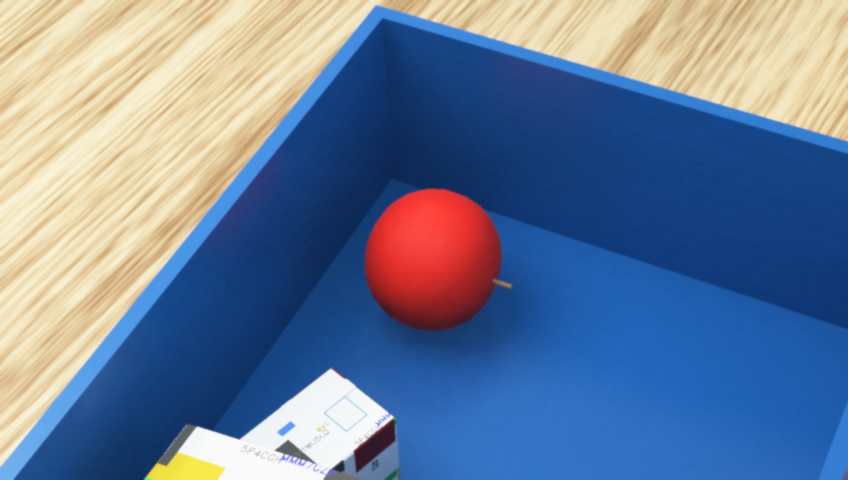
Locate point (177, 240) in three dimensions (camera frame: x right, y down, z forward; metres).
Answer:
(-0.138, 0.000, 0.851)

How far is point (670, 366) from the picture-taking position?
77.7cm

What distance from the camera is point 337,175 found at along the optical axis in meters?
0.80

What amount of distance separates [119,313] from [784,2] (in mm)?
470

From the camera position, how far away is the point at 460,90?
800 millimetres

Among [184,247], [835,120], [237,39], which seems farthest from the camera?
[237,39]

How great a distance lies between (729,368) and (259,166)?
0.26 metres

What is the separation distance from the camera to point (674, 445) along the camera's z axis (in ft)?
2.44

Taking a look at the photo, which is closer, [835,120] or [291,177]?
[291,177]

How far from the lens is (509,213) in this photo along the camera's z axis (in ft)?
2.79

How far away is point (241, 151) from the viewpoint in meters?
0.90

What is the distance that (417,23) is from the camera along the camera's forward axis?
78.6cm

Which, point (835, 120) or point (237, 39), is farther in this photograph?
point (237, 39)

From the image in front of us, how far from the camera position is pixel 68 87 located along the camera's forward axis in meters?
0.94

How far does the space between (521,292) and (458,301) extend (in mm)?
68

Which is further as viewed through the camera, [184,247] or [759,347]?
[759,347]

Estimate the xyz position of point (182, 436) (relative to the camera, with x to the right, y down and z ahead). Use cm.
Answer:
(-10.3, 8.4, 65.1)

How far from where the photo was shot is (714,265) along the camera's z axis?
803mm

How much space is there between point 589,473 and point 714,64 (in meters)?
0.32

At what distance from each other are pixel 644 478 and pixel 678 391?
0.06 meters

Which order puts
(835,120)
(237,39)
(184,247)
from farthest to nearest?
1. (237,39)
2. (835,120)
3. (184,247)

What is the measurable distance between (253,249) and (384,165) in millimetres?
145

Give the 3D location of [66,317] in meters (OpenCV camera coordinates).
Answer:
(-0.191, 0.041, 0.814)
